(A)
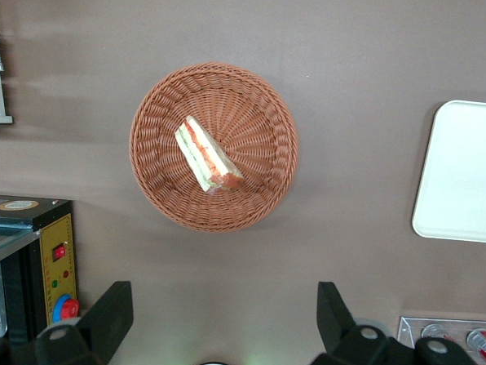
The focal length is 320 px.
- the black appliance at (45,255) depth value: 22 inches
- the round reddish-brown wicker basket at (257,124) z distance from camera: 23 inches
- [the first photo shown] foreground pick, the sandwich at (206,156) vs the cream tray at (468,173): the sandwich
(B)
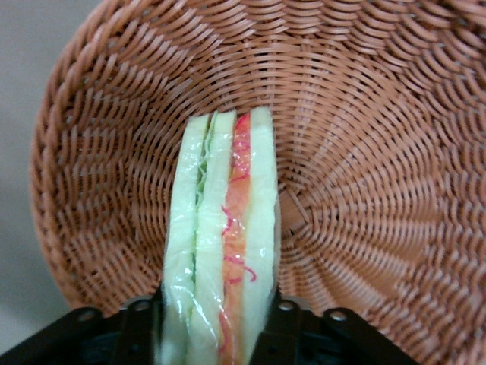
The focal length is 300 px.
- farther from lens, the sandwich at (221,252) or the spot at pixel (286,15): the spot at pixel (286,15)
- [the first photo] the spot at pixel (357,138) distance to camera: 23 inches
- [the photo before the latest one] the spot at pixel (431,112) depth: 23 inches
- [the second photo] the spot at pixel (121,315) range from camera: 4 inches
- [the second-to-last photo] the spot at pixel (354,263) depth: 25 inches
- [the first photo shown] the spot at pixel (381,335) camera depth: 4 inches
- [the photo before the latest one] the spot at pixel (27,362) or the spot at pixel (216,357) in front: the spot at pixel (27,362)
